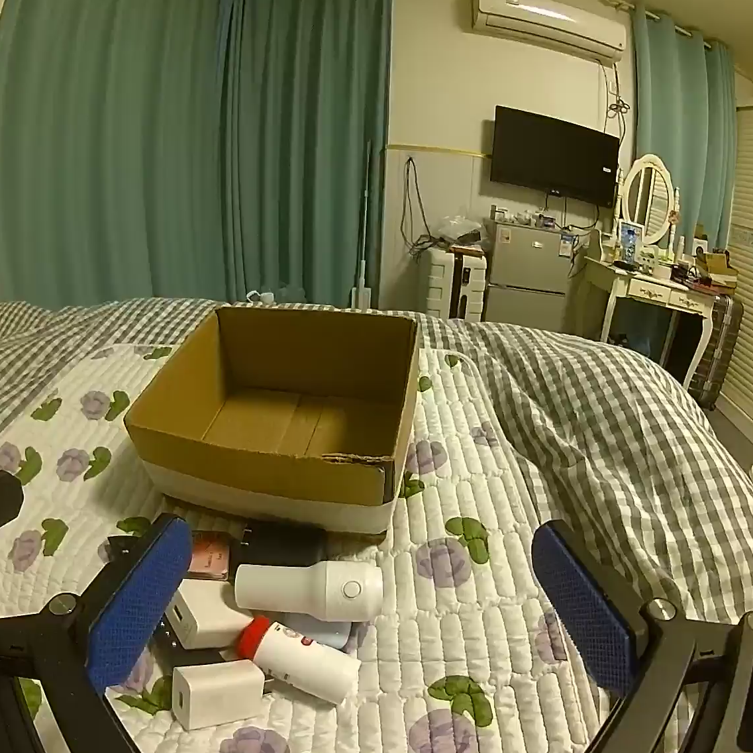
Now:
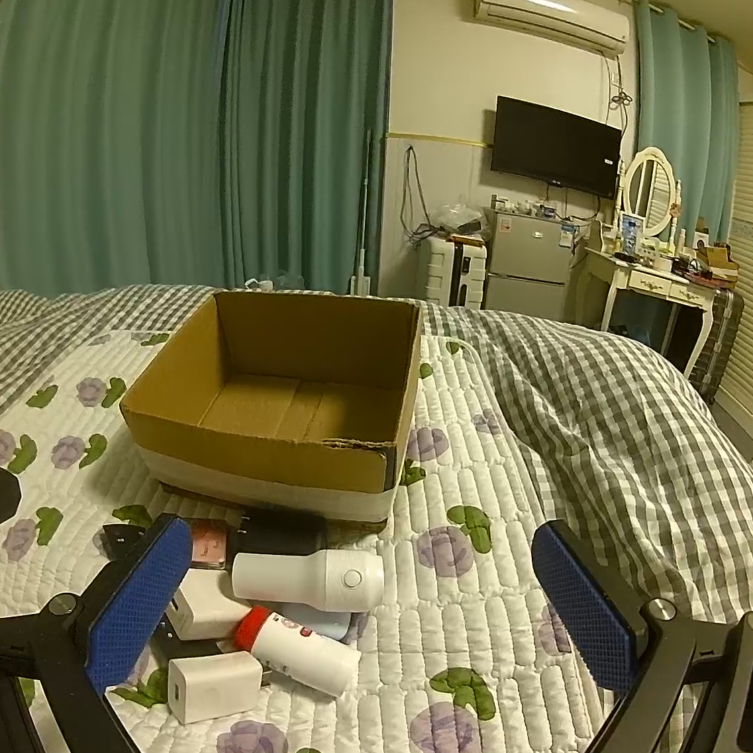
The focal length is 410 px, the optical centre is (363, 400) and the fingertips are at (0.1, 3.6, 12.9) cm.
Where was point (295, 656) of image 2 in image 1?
[296, 664]
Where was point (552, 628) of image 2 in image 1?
[548, 636]
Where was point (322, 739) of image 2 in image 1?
[322, 745]
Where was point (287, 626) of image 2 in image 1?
[288, 636]
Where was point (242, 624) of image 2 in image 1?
[244, 634]
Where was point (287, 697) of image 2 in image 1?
[289, 705]
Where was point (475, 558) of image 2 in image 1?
[472, 569]
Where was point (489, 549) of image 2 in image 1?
[486, 560]
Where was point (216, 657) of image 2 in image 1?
[220, 666]
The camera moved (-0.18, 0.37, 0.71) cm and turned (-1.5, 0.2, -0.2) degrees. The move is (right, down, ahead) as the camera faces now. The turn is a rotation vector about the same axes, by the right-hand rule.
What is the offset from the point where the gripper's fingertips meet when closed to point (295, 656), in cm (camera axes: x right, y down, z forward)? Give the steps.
Same point in image 1: (296, 664)
Lens distortion: too large to triangulate
Depth ≈ 20.8 cm
Right of the camera ≈ -4.1 cm
Down from the camera ≈ 15.3 cm
From the fingertips = (right, down, depth) - fingertips = (-4.1, 15.3, 20.8) - (0.1, 3.6, 12.9) = (-4.2, 11.7, 7.9) cm
Would closing now pinch that exact spot? no
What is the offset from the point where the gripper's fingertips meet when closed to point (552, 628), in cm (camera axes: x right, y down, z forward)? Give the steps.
Same point in image 1: (548, 636)
Lens distortion: too large to triangulate
Depth ≈ 22.5 cm
Right of the camera ≈ 12.8 cm
Down from the camera ≈ 15.5 cm
From the fingertips = (right, down, depth) - fingertips = (12.8, 15.5, 22.5) - (0.1, 3.6, 12.9) = (12.7, 11.9, 9.6) cm
Would closing now pinch that exact spot? no
